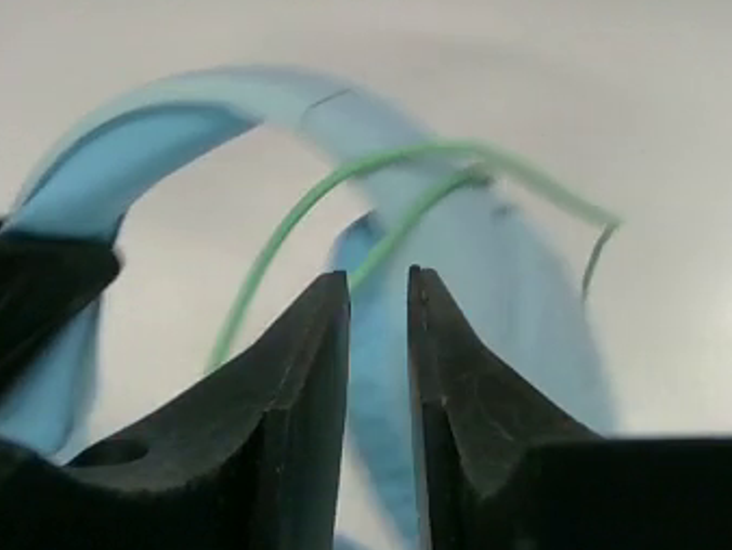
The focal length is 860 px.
Q: The gripper tips — how far from the headphones? (Unit: metres) Digits only.
A: 0.063
